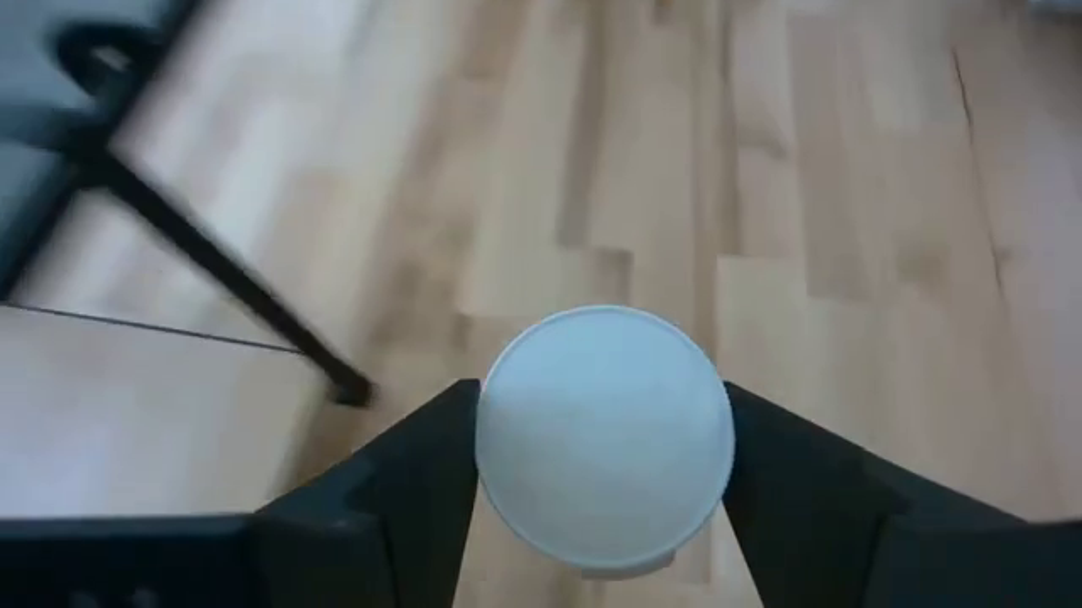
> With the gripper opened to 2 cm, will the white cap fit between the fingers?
Nope.
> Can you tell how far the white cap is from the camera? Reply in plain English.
Its depth is about 9.5 cm.
